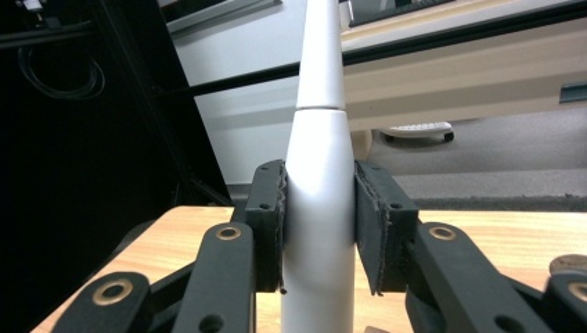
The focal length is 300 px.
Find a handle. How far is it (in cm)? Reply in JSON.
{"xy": [316, 208], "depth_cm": 9.3}
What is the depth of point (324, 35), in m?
0.105
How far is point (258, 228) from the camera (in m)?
0.075
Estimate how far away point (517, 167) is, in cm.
127.6
